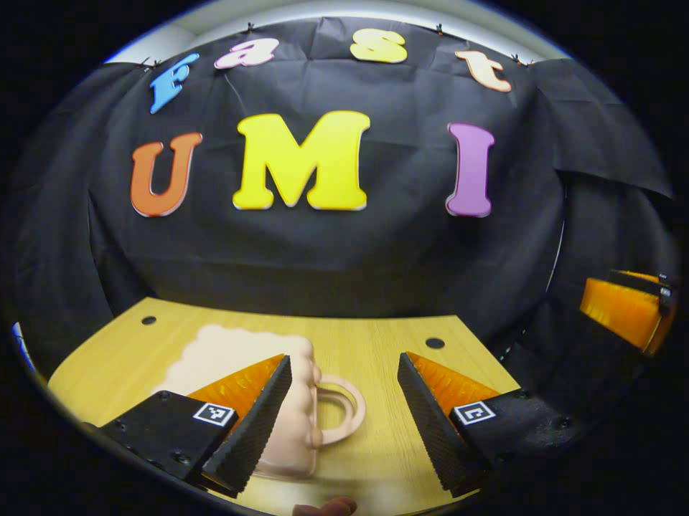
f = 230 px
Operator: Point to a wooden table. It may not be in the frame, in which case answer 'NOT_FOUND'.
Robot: x=380, y=337
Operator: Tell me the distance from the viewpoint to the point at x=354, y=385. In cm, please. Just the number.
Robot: 38
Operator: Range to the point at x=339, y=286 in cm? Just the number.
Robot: 59
